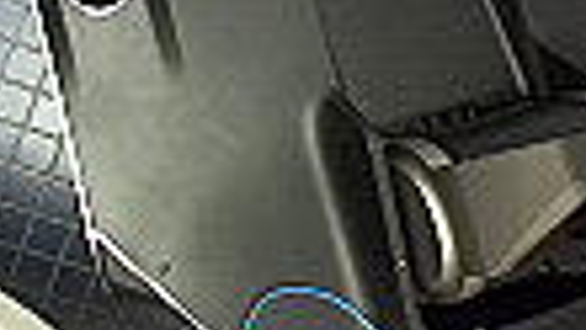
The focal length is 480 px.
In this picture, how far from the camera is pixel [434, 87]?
18in.

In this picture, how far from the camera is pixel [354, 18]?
18in.

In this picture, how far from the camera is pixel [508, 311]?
16in.

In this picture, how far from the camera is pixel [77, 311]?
25in.

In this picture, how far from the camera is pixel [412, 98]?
18in.

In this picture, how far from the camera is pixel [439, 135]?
15in.

